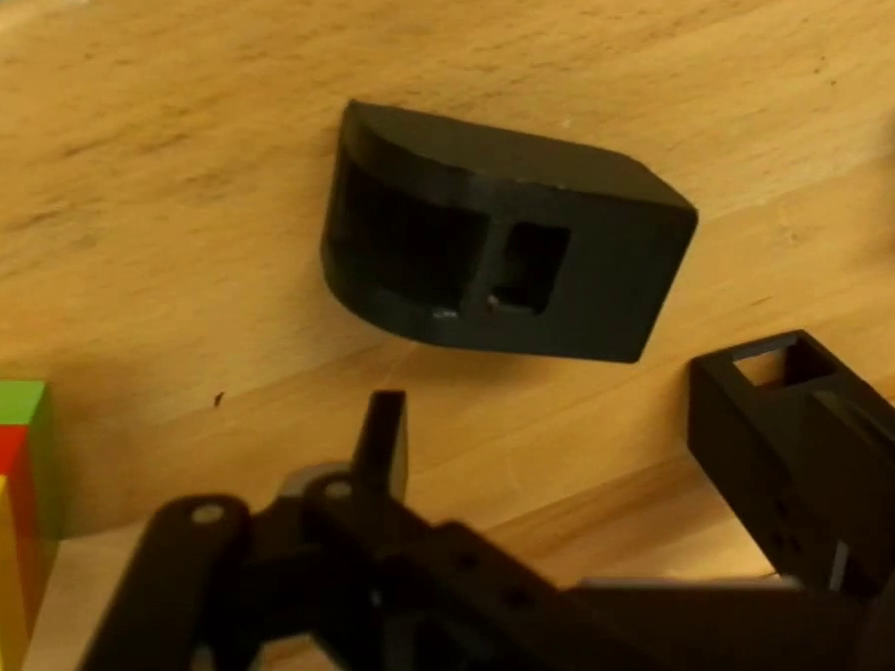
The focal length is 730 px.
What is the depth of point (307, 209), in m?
0.20
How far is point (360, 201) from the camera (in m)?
0.18
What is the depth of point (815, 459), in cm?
15.3
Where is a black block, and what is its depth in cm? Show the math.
Position in the image: (505, 240)
Opposite edges: (330, 208), (673, 277)
Size in pixels = sqrt((673 - 330)**2 + (277 - 208)**2) = 350 px
Physical size ~ 8.5 cm
Distance from the camera = focal length * physical size / size in pixels = 730 * 8.5 / 350 = 17.7 cm
